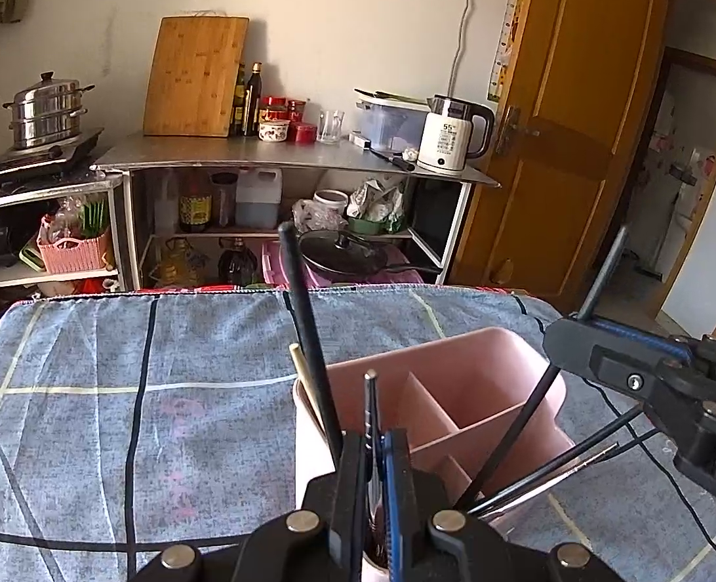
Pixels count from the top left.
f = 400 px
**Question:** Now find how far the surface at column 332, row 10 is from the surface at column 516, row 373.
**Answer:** 4.8ft

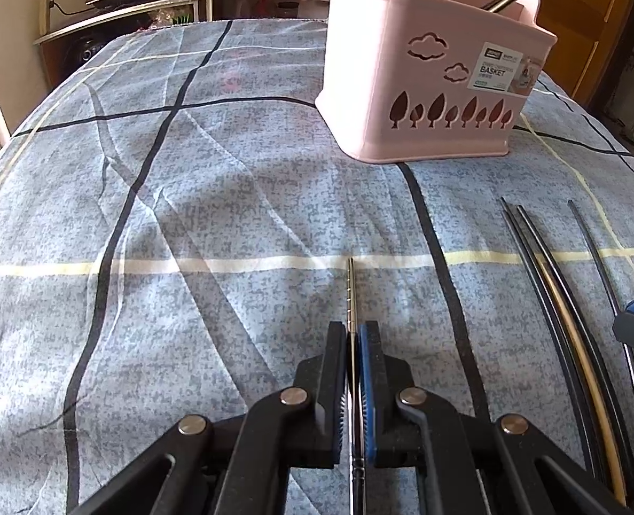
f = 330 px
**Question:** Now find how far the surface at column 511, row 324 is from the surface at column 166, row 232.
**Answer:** 0.6ft

